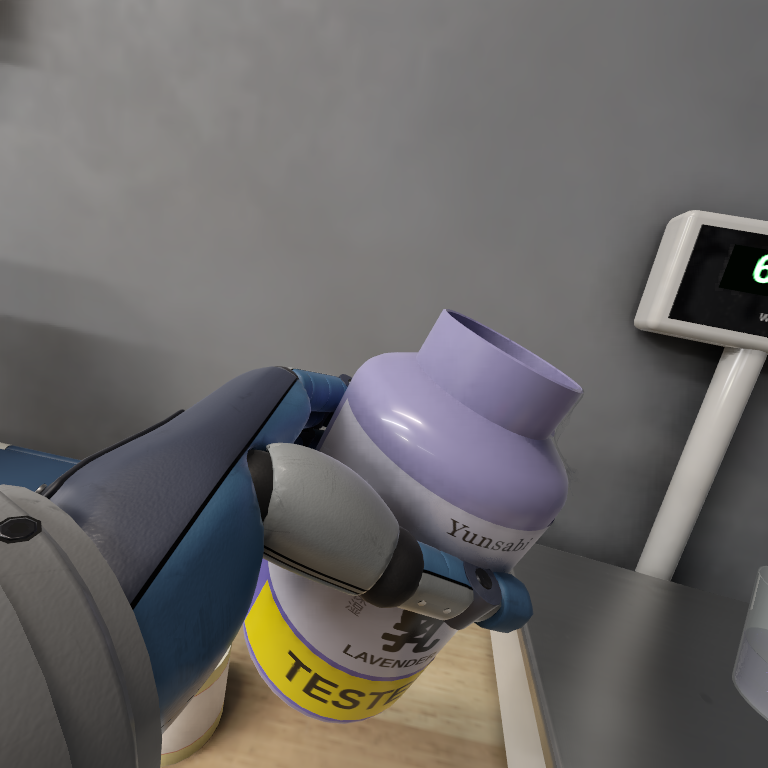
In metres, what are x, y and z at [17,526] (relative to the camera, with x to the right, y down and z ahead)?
(-0.041, 0.016, 0.042)

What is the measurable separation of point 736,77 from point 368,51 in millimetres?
310

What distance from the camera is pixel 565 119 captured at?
324mm

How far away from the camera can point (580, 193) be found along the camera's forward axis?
335 millimetres

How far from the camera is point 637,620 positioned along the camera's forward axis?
28.1 cm

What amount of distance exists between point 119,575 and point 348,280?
33.8cm

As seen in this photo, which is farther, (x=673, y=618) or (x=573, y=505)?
(x=573, y=505)

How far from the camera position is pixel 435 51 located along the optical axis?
32.0cm

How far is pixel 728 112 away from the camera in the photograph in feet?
1.035

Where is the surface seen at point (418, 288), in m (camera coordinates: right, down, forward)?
(0.033, -0.093, 0.360)

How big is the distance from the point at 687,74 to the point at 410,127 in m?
0.234

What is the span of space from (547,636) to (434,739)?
11.7cm

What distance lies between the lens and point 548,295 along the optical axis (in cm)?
35.4

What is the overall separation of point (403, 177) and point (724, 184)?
0.282 m

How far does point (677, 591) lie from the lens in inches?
12.88

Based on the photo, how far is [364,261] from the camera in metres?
0.358

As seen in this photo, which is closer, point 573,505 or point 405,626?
point 405,626

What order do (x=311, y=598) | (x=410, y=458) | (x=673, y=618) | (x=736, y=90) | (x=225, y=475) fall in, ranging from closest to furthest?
1. (x=225, y=475)
2. (x=410, y=458)
3. (x=311, y=598)
4. (x=673, y=618)
5. (x=736, y=90)

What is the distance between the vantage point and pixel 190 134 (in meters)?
0.345

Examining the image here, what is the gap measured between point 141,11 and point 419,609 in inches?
19.76

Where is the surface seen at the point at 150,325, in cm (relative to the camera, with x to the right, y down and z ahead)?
(-24.1, -6.0, 38.4)

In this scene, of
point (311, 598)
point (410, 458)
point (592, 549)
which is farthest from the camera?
point (592, 549)

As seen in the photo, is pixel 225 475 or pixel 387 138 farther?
pixel 387 138
